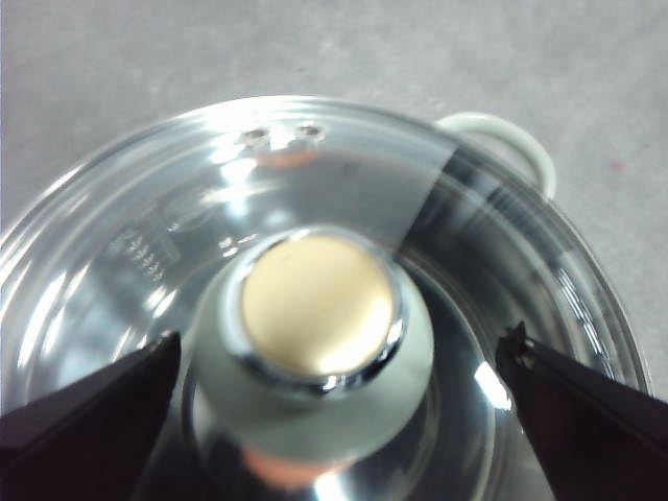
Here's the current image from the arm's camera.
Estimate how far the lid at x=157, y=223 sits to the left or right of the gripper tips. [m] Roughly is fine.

0.08 m to the left

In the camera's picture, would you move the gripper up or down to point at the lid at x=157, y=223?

up

